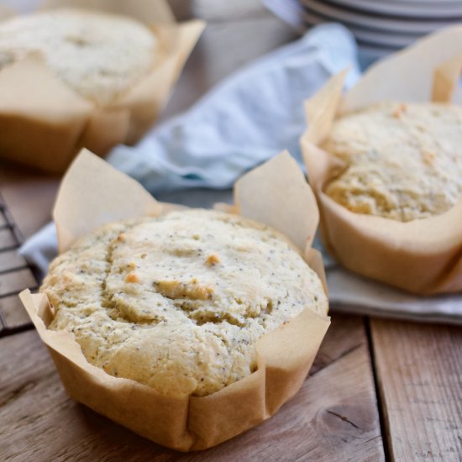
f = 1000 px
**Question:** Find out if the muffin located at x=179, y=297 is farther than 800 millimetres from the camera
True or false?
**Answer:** false

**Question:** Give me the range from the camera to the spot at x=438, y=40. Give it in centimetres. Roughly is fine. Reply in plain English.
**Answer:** From where the picture was taken, the spot at x=438, y=40 is about 46 centimetres away.

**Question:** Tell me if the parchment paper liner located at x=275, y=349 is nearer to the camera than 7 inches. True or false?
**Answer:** false

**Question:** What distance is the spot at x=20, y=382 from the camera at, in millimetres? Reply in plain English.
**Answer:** The distance from the camera to the spot at x=20, y=382 is 365 millimetres.

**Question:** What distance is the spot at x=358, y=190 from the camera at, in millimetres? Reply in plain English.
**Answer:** Seen from the camera, the spot at x=358, y=190 lies at a depth of 402 millimetres.

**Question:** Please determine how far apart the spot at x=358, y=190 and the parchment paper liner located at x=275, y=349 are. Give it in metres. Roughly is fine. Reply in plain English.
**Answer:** The spot at x=358, y=190 and the parchment paper liner located at x=275, y=349 sit about 0.10 metres from each other.

